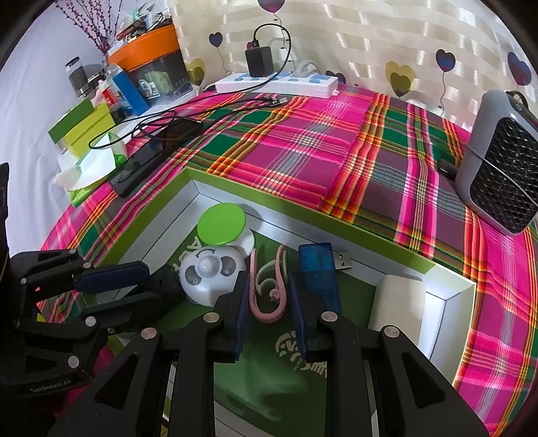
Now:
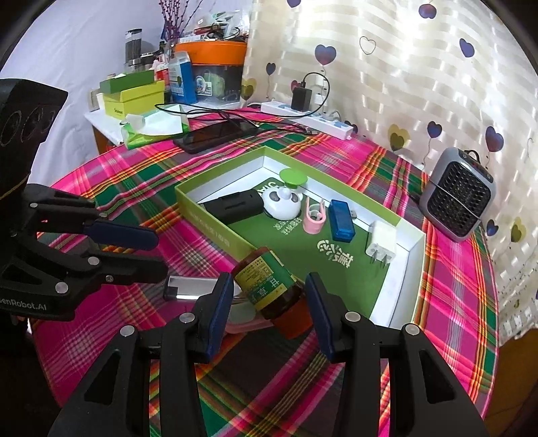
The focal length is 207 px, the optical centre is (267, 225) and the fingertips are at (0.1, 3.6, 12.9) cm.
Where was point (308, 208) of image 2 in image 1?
[255, 279]
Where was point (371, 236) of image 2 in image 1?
[378, 297]
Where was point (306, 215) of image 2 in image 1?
[251, 297]
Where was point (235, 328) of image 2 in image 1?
out of view
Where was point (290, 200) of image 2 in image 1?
[219, 276]
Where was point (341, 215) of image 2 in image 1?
[318, 276]
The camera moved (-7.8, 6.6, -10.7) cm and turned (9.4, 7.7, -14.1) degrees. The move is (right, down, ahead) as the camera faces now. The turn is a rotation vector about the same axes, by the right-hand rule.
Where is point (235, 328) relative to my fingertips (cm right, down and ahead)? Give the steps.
Match in image 1: out of view, so can't triangulate
Depth by eye ≈ 12.5 cm
Right of the camera ≈ -2.1 cm
Down from the camera ≈ 6.9 cm
From the fingertips = (right, down, depth) - fingertips = (-2.1, 6.9, 12.5) - (0.1, 3.6, 12.9) = (-2.2, 3.3, -0.4) cm
Between the fingers? no
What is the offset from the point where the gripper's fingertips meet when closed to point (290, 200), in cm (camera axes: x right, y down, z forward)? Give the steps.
Match in image 1: (219, 276)
Lens distortion: small
Corrected for the turn = (219, 276) rotated by (-9.4, -7.7, 14.1) degrees = (169, 298)
Parallax in x = 169 - 290 = -121 px
Pixels from centre = 169 - 267 = -98 px
Depth = (focal length * move right - pixels from centre * move ahead) / parallax = (207 * (-7.8) - (-98) * (-10.7)) / (-121) = (-1614.6 - 1048.6) / (-121) = -2663.2 / (-121) = 22.0 cm
Right of the camera = (x - centre x) * depth / focal length = (290 - 267) * 22.0 / 207 = 2.4 cm
Down from the camera = (y - centre y) * depth / focal length = (200 - 225) * 22.0 / 207 = -2.7 cm
From the fingertips = (right, down, depth) - fingertips = (2.4, -2.7, 22.0) - (0.1, 3.6, 12.9) = (2.3, -6.3, 9.1) cm
Between the fingers? no
